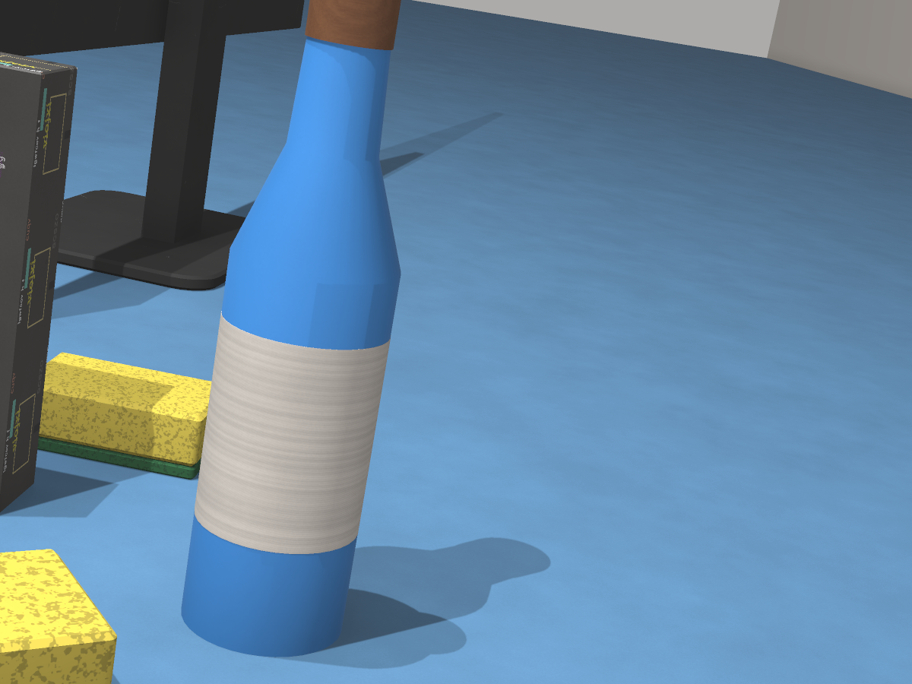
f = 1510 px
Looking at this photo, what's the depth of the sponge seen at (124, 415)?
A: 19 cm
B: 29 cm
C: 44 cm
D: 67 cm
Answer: D
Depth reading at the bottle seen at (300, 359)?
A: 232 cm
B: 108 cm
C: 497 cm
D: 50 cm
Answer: D
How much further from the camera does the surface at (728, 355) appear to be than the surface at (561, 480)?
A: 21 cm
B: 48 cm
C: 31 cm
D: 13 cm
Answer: C
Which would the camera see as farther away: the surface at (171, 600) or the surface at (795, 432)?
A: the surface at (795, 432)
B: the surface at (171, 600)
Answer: A
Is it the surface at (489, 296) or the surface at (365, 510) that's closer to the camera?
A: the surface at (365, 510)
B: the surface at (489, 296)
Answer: A
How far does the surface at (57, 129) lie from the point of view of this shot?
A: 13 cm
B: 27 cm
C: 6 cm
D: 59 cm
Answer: D
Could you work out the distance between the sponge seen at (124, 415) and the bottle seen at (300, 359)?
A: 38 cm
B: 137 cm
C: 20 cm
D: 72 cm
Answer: C
